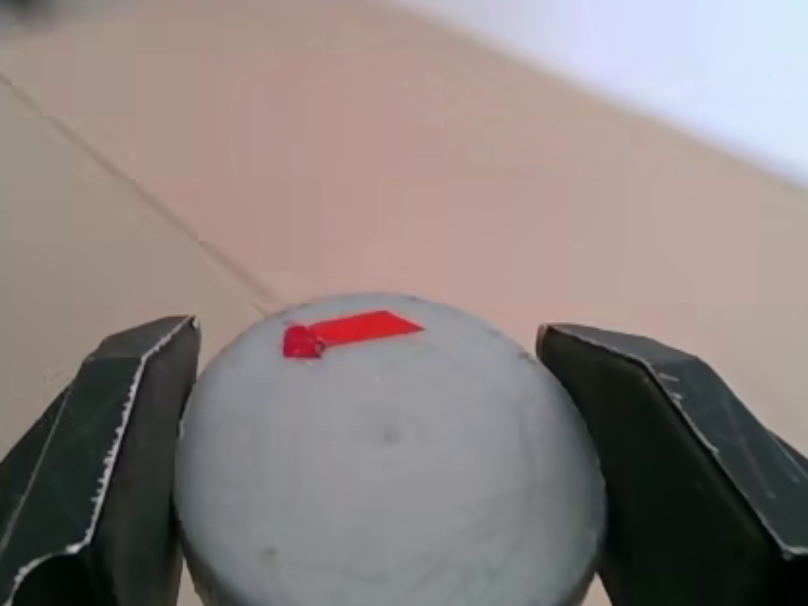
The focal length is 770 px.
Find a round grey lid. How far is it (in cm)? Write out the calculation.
Position in the image: (389, 484)
Opposite edges: (190, 397), (583, 594)
Span in the image = √((583 − 190)² + (594 − 397)²) = 440 px
Actual span ≈ 4.5 cm
Distance = focal length × actual span / span in the image = 770 × 4.5 / 440 = 7.9 cm
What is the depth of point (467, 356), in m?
0.091
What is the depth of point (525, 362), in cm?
9.1
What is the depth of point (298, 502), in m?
0.076
